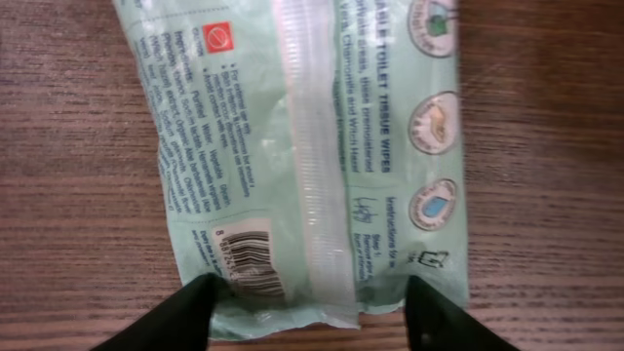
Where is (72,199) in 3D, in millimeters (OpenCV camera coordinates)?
(-70, 7, 93)

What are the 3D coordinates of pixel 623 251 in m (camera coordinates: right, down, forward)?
(0.105, 0.026, 0.105)

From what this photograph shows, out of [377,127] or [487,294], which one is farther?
[487,294]

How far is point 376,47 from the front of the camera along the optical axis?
0.069m

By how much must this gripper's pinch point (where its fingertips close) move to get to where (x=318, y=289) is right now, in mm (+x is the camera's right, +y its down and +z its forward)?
(3, -3, -7)

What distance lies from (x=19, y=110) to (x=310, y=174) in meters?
0.085

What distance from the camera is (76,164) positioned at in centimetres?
9.2

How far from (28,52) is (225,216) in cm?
7.2

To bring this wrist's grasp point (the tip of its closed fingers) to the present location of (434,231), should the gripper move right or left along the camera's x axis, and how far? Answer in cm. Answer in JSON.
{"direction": "right", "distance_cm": 3.2}

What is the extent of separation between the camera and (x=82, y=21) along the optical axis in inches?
3.38

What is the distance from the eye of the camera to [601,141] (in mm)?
98

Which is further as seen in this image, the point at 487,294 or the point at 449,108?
the point at 487,294

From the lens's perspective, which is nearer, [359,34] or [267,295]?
[359,34]

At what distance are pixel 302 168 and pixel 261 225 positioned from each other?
0.018 m

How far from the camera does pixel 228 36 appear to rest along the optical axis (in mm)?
69

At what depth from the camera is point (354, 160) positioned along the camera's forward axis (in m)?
0.076

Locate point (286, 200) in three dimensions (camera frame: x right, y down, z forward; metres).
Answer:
(-0.006, 0.006, 0.079)

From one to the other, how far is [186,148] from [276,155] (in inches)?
0.85

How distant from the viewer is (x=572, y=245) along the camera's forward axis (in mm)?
104

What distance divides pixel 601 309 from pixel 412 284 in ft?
0.253

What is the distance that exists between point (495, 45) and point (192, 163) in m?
0.091

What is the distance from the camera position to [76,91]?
8.9cm

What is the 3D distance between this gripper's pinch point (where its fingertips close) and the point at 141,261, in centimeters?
5.2

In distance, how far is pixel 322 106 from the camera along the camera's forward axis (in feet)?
0.239

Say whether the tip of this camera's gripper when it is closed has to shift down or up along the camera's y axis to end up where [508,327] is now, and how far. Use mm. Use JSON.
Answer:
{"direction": "down", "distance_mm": 18}
